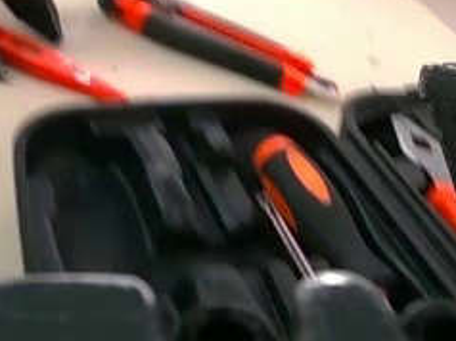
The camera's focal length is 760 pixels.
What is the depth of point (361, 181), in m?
0.306
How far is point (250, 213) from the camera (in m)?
0.298
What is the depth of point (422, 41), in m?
0.505
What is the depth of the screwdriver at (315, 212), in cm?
30.4
